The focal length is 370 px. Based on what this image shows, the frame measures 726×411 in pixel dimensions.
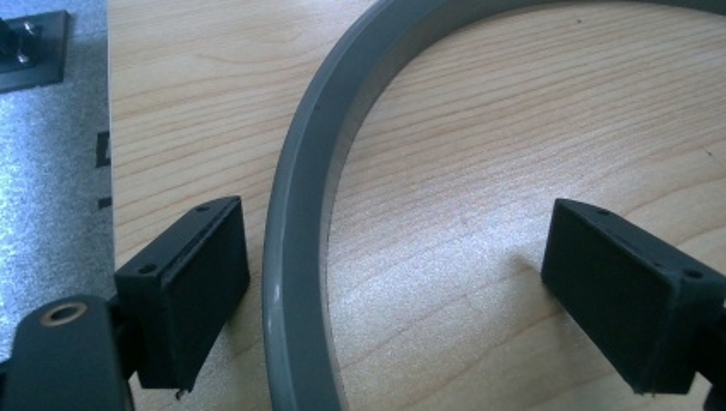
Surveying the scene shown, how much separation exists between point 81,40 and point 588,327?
1.406 metres

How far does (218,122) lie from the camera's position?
0.418ft

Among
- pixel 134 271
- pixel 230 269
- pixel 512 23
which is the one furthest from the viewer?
pixel 512 23

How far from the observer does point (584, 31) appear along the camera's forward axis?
0.490 feet

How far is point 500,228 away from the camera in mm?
110

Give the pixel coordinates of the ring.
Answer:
(295,213)

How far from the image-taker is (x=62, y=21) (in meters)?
1.084

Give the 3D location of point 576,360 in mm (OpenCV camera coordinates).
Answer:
(54, 39, 93)

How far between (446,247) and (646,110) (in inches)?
3.65

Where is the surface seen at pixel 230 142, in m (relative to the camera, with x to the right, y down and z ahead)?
(-0.044, -0.021, 0.124)

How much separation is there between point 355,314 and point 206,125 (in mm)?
81

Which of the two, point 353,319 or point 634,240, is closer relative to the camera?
point 634,240

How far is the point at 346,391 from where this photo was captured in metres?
0.090

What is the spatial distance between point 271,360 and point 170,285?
0.022m

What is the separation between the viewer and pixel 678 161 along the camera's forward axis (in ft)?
0.397

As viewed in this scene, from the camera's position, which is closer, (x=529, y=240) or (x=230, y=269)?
(x=230, y=269)

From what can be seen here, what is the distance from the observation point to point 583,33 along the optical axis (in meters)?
0.149

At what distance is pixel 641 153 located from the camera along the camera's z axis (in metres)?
0.123
